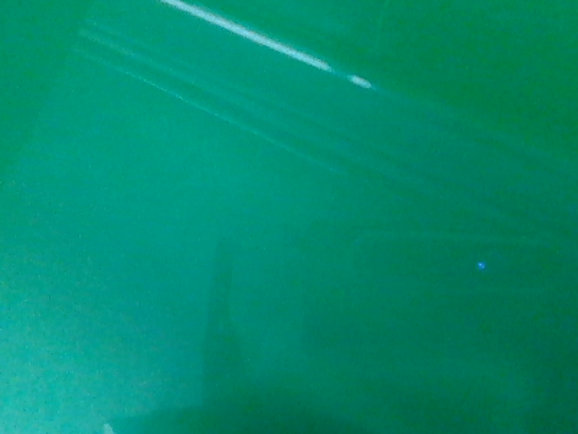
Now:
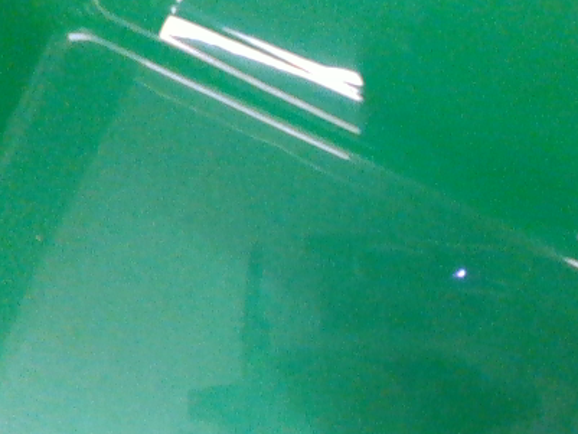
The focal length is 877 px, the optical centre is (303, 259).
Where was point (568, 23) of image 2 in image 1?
out of view
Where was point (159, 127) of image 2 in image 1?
[89, 36]
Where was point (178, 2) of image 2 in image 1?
out of view
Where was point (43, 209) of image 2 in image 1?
out of view
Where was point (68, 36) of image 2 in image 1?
out of view
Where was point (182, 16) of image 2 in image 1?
out of view
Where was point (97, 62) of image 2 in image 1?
out of view
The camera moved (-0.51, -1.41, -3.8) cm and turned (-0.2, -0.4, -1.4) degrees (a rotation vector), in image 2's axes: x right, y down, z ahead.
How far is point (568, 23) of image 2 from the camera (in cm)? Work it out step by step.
Same point in image 1: out of view, so can't triangulate
Depth by eye ≈ 18.9 cm
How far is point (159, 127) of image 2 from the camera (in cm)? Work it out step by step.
Same point in image 1: (89, 36)
Lens distortion: small
Corrected for the turn = (89, 36) rotated by (0.2, 0.4, 1.4) degrees = (101, 28)
Parallax in y = 28 - 127 = -99 px
Pixels from centre = 28 - 259 = -231 px
Depth = (focal length × move down - pixels from centre × move ahead) / parallax = (877 × (-1.41) - (-231) × (-3.8)) / (-99) = (-1236.57 - 877.8) / (-99) = -2114.37 / (-99) = 21.4 cm
